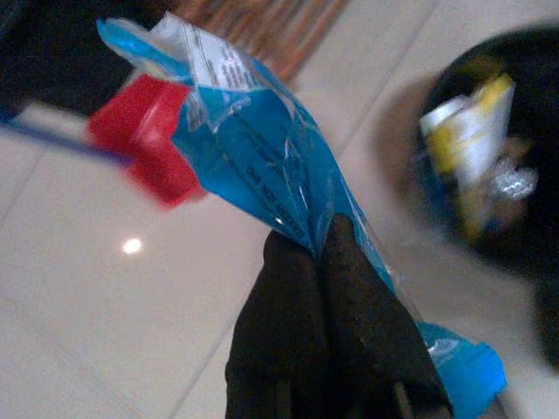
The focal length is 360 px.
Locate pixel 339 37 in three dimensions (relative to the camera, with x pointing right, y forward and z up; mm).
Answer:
(102, 623, 297)

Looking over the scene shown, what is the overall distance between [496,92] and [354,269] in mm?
378

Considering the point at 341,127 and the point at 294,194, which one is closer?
the point at 294,194

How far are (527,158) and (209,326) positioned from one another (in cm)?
56.7

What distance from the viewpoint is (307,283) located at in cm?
6.6

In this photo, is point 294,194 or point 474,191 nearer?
point 294,194

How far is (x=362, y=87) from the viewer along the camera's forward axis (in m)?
0.619

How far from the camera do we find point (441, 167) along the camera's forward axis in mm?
418

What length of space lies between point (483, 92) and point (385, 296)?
0.377m

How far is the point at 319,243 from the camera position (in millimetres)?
80

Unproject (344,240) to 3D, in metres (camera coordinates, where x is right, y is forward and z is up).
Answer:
(0.013, 0.076, -0.007)

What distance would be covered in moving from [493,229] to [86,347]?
0.735 metres

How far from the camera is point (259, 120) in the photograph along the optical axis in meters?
0.104

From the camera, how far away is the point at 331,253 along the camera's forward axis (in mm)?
74

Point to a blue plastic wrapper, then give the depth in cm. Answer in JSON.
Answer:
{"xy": [254, 148], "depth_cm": 9.8}

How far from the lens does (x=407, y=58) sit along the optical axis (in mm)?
613

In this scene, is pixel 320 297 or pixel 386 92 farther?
pixel 386 92

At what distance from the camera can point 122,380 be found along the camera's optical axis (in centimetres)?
67.7
